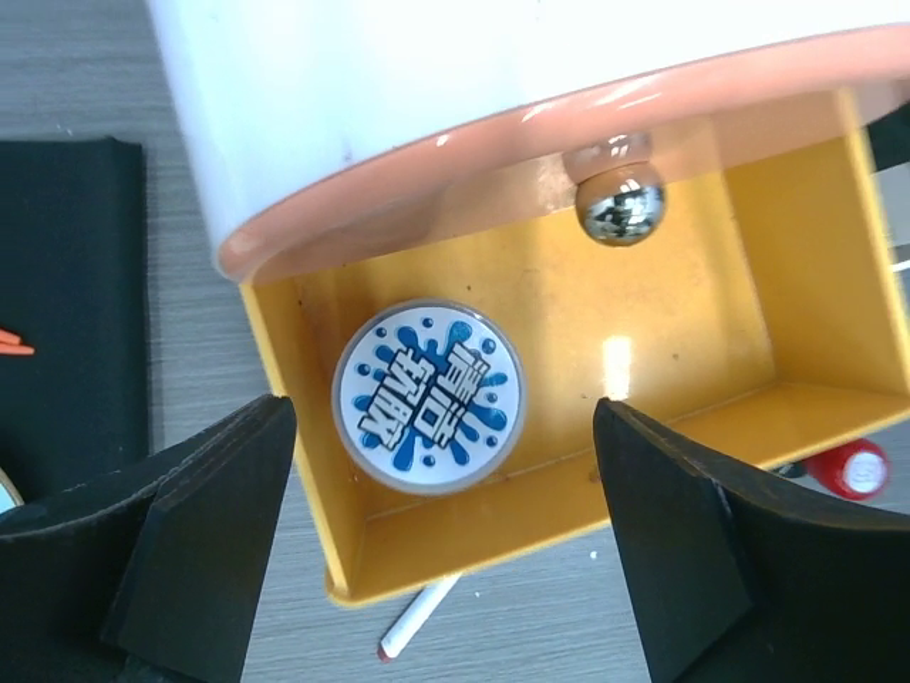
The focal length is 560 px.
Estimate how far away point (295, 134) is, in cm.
11.2
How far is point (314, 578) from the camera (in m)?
0.35
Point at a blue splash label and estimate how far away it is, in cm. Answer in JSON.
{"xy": [428, 377], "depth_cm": 18.1}
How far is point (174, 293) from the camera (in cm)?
33.0
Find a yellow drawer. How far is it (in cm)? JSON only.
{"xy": [750, 326], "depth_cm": 26.4}
